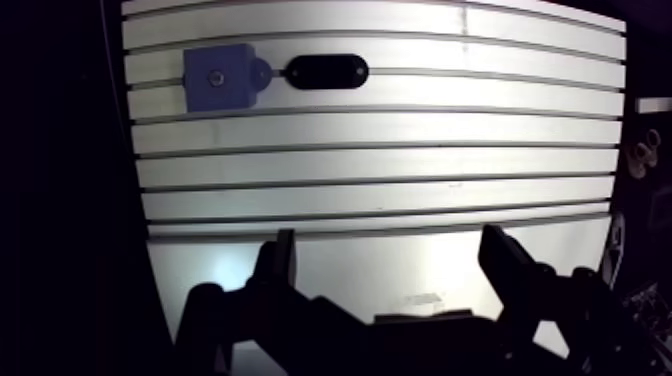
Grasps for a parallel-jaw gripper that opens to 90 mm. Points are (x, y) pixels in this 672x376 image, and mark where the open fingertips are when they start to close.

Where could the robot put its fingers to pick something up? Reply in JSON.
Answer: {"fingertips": [[223, 41], [229, 112]]}

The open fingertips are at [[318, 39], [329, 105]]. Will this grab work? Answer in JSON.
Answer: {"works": true}

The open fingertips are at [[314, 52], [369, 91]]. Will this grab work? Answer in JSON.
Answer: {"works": false, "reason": "slips"}

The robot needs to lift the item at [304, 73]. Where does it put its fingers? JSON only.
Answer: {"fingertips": [[326, 47], [328, 96]]}

